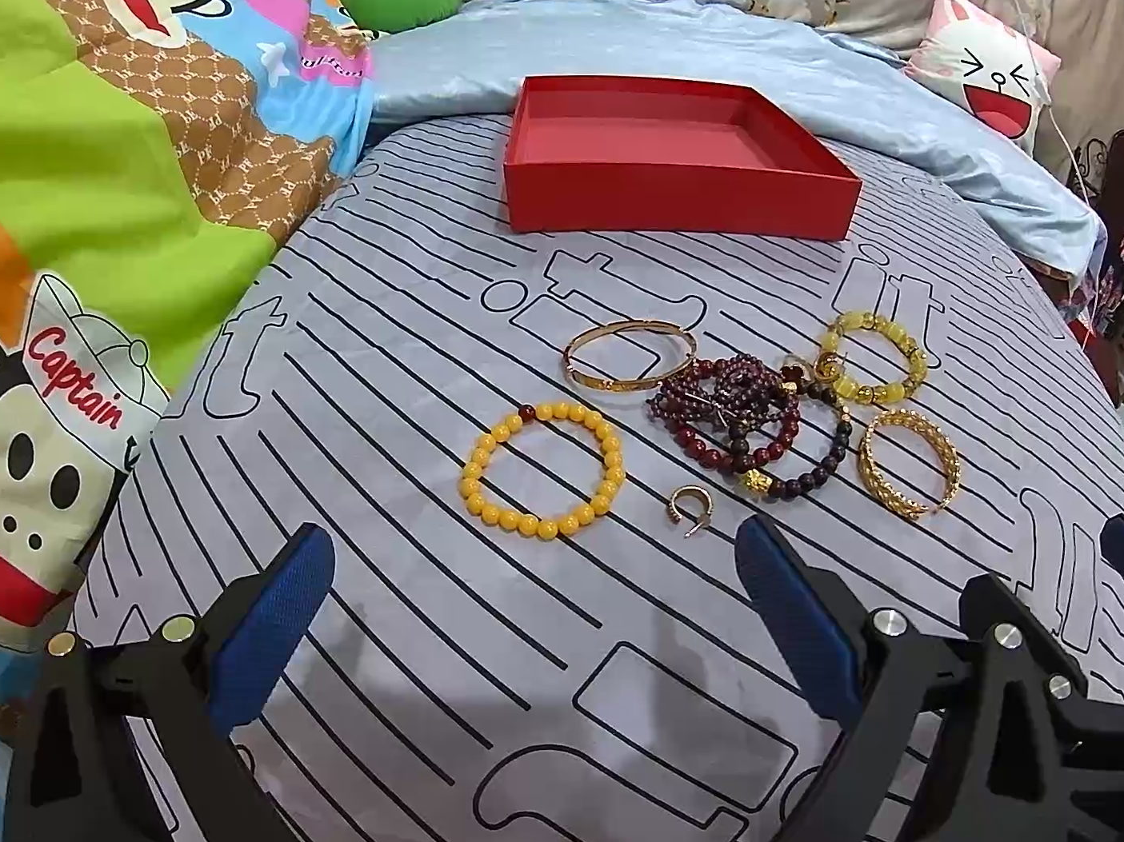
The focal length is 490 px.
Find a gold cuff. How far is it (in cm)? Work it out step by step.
Pixel: (620, 325)
Opposite edges: (563, 355), (695, 355)
Size in pixels = 695 - 563 = 132 px
Physical size ~ 6.5 cm
Depth = focal length * physical size / size in pixels = 490 * 6.5 / 132 = 24.1 cm
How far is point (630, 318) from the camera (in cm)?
25.1
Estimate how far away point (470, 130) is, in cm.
45.5
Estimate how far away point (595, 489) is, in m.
0.189
